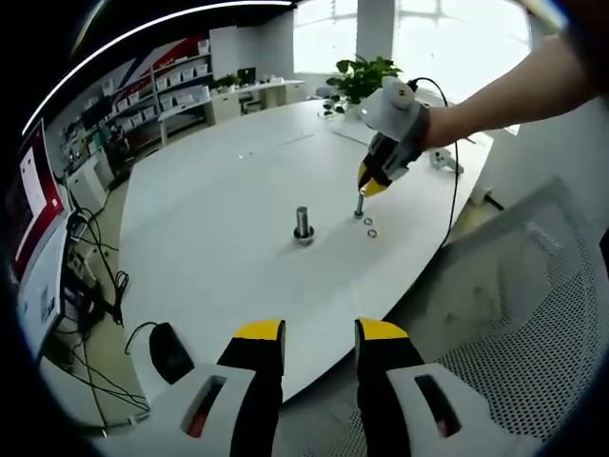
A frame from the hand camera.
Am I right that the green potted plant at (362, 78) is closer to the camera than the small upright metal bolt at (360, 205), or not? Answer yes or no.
No.
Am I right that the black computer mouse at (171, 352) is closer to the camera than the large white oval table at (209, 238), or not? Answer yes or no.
Yes.
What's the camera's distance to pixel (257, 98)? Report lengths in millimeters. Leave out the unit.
3640
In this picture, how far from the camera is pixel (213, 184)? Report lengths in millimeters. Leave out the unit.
490
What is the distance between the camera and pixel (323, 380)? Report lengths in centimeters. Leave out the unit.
20.6
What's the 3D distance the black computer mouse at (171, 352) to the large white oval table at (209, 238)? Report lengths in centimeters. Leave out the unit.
23.0
